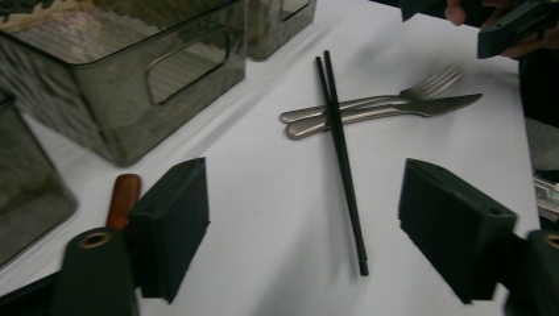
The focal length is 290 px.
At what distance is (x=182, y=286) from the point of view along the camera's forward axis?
0.147 meters

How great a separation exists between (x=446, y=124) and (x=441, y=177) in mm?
215

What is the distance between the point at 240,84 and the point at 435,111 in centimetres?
18.7

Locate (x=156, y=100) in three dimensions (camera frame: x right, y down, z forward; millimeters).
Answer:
(-82, -38, 189)

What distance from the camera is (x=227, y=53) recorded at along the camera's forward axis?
0.777ft

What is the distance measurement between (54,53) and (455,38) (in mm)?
487

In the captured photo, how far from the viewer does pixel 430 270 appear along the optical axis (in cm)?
16.7

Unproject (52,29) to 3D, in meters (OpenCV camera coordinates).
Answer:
(-0.248, -0.140, 0.309)

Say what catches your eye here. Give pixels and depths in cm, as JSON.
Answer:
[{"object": "chopsticks", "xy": [342, 158], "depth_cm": 21.1}]

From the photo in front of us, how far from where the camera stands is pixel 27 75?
0.170 m

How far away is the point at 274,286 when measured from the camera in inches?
5.99

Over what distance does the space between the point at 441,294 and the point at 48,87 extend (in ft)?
0.834

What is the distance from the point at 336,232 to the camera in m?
0.178

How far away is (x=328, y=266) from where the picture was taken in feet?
0.534

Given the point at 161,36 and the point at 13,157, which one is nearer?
the point at 13,157

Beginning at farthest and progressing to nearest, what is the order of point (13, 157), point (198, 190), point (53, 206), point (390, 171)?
point (390, 171) → point (53, 206) → point (13, 157) → point (198, 190)

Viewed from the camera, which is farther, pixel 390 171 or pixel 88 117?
pixel 390 171

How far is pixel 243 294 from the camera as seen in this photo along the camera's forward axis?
0.148 metres
